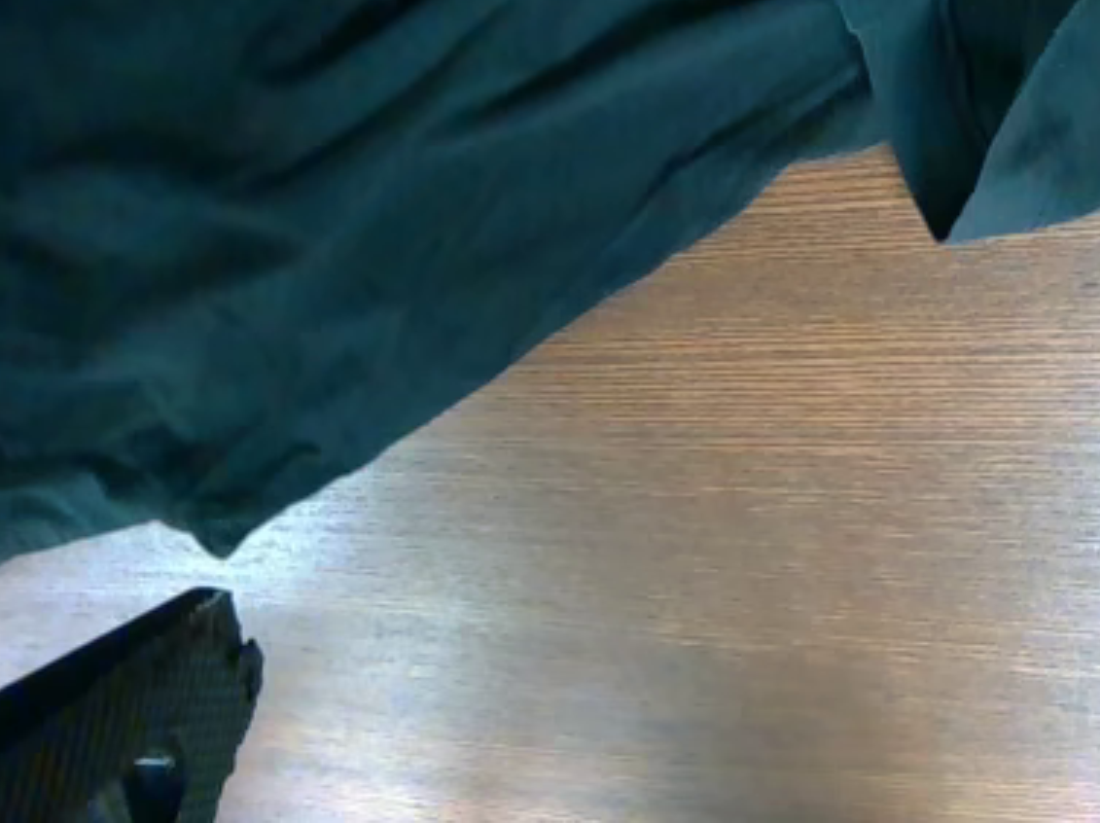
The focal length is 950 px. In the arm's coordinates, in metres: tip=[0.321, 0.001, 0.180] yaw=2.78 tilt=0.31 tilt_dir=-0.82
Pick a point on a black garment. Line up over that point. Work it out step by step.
Black garment: at (281, 65)
Going straight down, the gripper lands at: (874, 232)
Gap right in the image ≈ -0.183 m
Gap up in the image ≈ 0.044 m
Image right, in the arm's axes = (cos(yaw), sin(yaw)) = (cos(2.78), sin(2.78)) = (-0.935, 0.354)
Image up, in the arm's axes = (-sin(yaw), cos(yaw)) = (-0.354, -0.935)
Move = gap right × image right + gap up × image up = -0.183 × (-0.935, 0.354) + 0.044 × (-0.354, -0.935) = (0.156, -0.106) m
New position = tip + move = (0.321, 0.001) + (0.156, -0.106) = (0.477, -0.105) m
Distance to move = √(0.156² + (-0.106)²) = 0.189 m
Lined up to begin with (within 0.02 m)? 0.189 ≥ 0.02, so no
